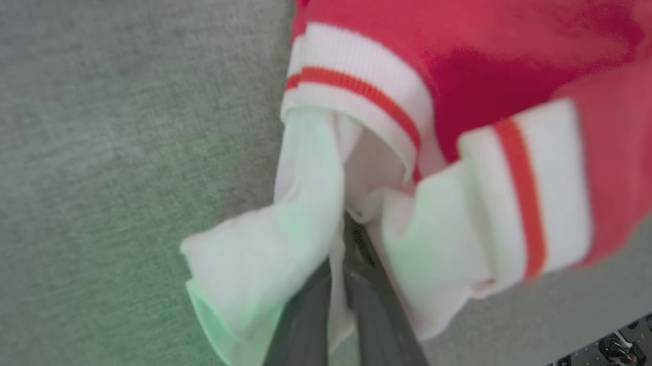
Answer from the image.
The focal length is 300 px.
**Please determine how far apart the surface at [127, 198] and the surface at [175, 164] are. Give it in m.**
About 0.019 m

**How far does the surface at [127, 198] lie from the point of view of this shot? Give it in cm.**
About 9.9 cm

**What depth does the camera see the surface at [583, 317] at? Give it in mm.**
About 142 mm

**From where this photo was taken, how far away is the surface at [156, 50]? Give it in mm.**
About 94 mm

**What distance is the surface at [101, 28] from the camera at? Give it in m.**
About 0.091 m

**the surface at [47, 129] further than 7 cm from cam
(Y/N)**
Y

